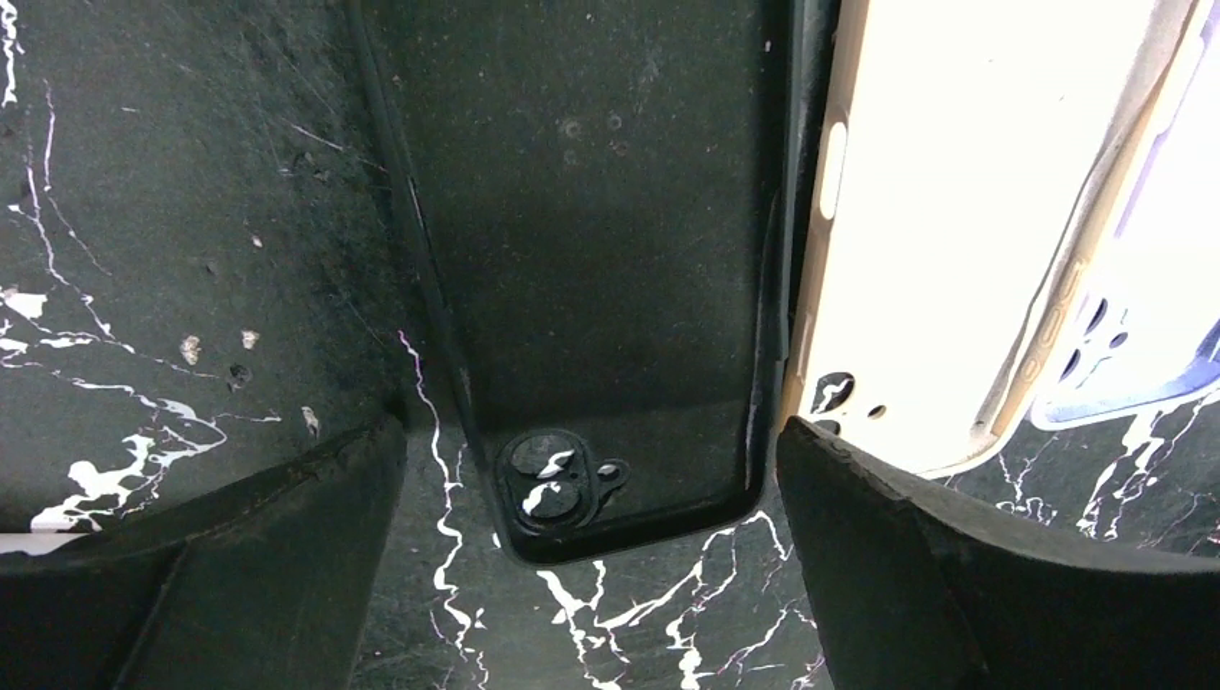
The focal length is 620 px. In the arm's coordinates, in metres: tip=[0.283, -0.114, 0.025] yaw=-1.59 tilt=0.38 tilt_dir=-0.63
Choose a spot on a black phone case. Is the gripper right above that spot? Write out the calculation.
Black phone case: pixel (604, 259)
Spot straight below the gripper: (582, 403)
Offset right in the picture ≈ 0.005 m
Offset up in the picture ≈ 0.038 m
Picture right, in the arm's axes = (cos(yaw), sin(yaw)) = (cos(-1.59), sin(-1.59)) = (-0.019, -1.000)
Picture up, in the arm's axes = (-sin(yaw), cos(yaw)) = (1.000, -0.019)
Move = offset right · picture right + offset up · picture up = 0.005 · (-0.019, -1.000) + 0.038 · (1.000, -0.019) = (0.038, -0.006) m
New position = tip + move = (0.283, -0.114) + (0.038, -0.006) = (0.321, -0.120) m
Distance to move = √(0.038² + (-0.006)²) = 0.038 m
Lined up (within 0.02 m)? 0.038 ≥ 0.02, so no
